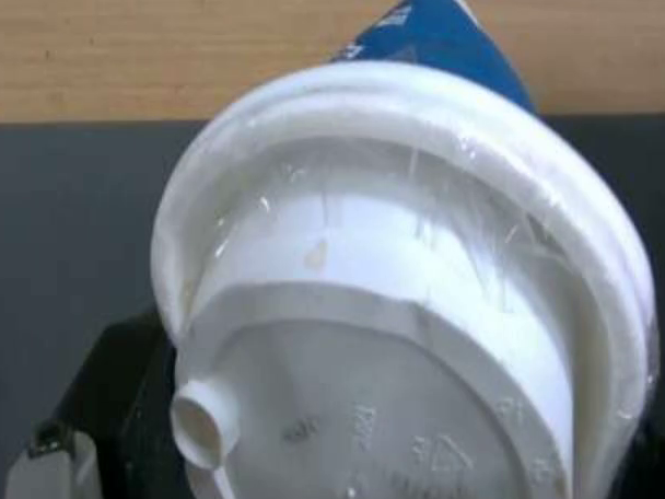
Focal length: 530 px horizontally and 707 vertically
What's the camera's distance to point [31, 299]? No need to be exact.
6 inches
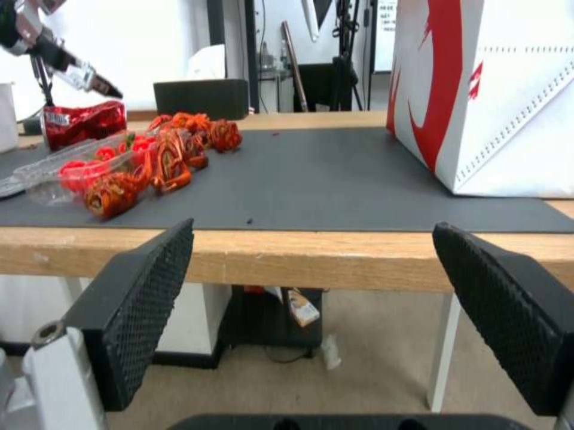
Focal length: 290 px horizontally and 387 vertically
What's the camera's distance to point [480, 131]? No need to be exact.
10 inches
